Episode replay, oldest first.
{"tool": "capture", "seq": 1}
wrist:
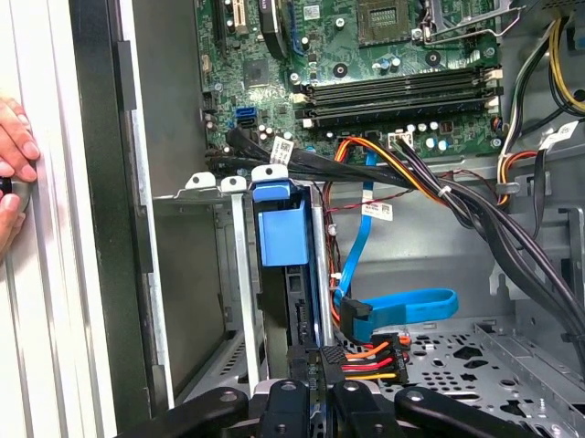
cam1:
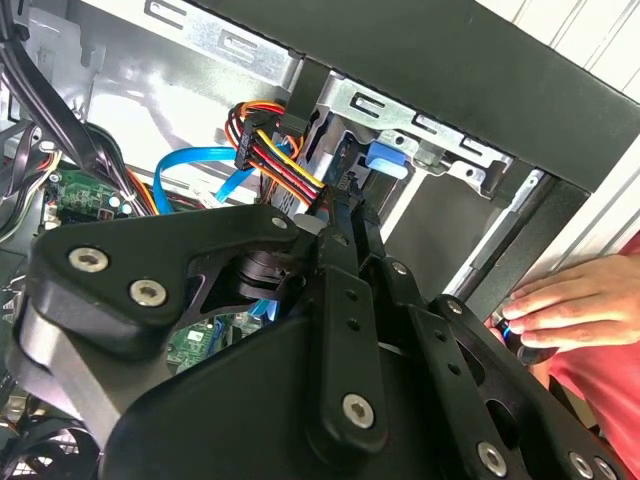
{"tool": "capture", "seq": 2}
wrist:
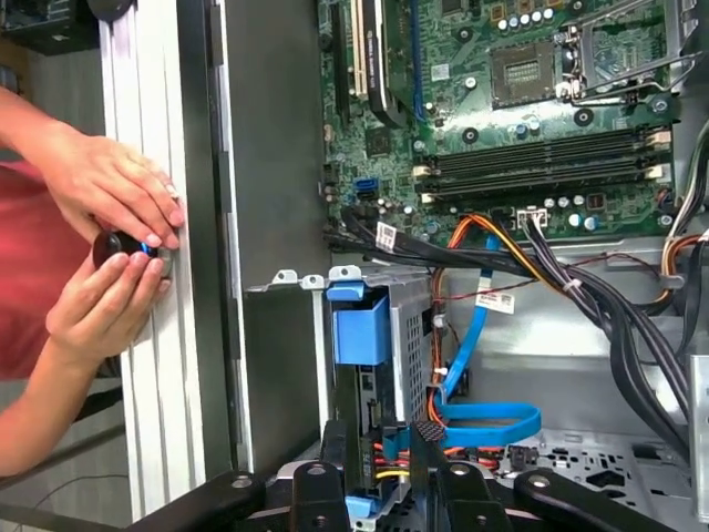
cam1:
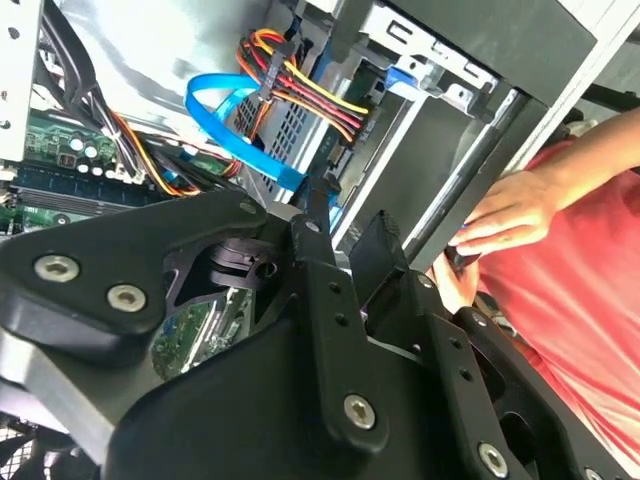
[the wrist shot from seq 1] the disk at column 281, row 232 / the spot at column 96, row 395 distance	0.323 meters
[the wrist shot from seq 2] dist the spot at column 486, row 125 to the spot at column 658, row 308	0.164 meters
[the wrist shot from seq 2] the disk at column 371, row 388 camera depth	0.216 meters
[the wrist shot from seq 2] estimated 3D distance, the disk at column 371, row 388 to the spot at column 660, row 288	0.210 meters
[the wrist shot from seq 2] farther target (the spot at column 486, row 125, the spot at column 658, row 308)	the spot at column 486, row 125
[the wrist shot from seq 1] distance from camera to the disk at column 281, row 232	0.172 meters
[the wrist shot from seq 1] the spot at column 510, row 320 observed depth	0.306 meters
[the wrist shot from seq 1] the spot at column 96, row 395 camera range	0.365 meters
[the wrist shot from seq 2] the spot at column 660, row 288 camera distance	0.285 meters
